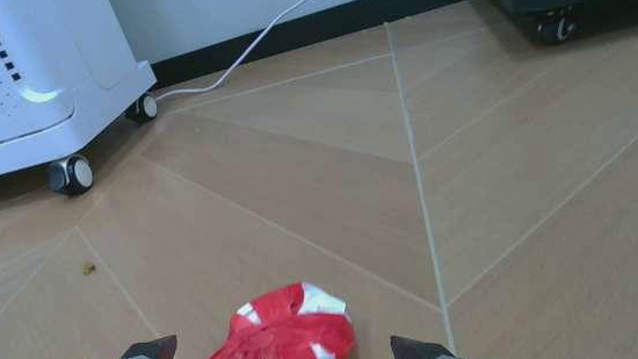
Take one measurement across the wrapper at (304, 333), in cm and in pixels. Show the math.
Physical span ≈ 7.4 cm
Opposite edges: (227, 333), (354, 333)
Span in the image = 354 − 227 = 127 px
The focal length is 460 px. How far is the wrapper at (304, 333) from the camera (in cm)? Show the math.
Depth = focal length × physical span ÷ span in the image = 460 × 7.4 ÷ 127 = 26.8 cm
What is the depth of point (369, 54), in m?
0.787
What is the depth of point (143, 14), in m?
1.015
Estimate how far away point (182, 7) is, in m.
0.992
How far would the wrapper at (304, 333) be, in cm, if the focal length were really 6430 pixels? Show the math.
Depth = focal length × physical span ÷ span in the image = 6430 × 7.4 ÷ 127 = 374.7 cm
